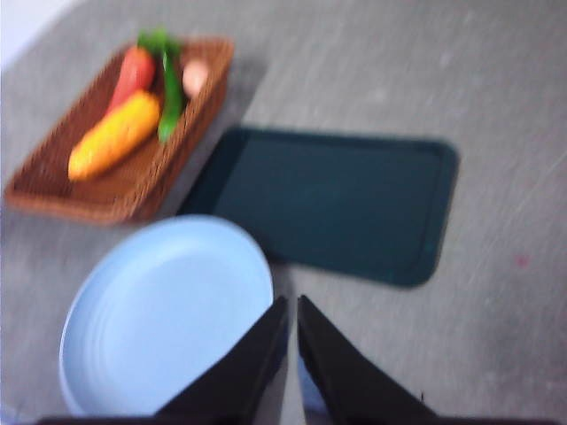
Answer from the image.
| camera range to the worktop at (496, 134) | 38 centimetres |
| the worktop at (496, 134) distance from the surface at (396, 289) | 19 centimetres |
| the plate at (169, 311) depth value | 37 centimetres |
